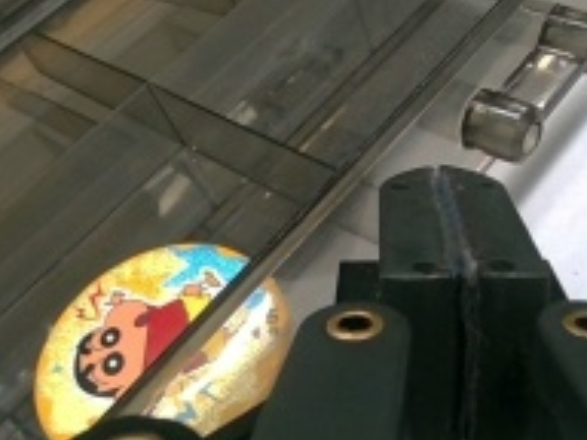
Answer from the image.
### For this image, determine the depth of pixel (487,197).
Roughly 0.106m

### Depth of pixel (435,429) from the viewer?
Roughly 0.086m

### From the camera, how far is pixel (411,267)?
Roughly 0.086m

### the depth at pixel (524,435)?
Roughly 0.084m

### If I drew a straight line from pixel (368,386) to pixel (524,435), how long would it be?
Roughly 0.031m

### How far is it from pixel (108,426) over to pixel (496,359)?
Roughly 0.048m

